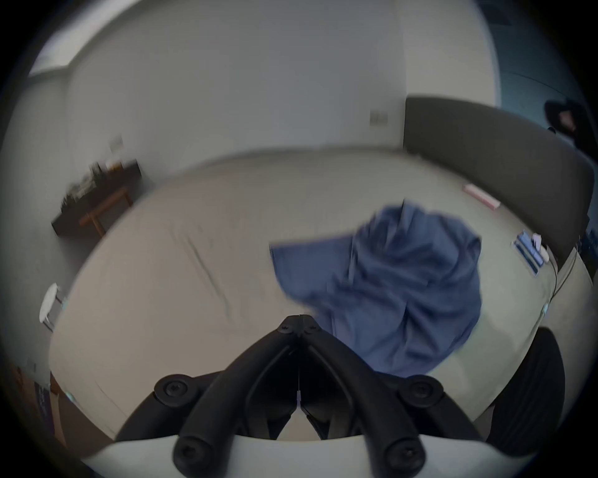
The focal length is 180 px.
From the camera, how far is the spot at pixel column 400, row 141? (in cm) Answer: ~124.4cm
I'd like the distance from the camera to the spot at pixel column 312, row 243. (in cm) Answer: ~38.0cm
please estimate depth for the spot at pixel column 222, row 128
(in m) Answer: ~1.015m
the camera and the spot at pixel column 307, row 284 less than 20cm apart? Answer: no
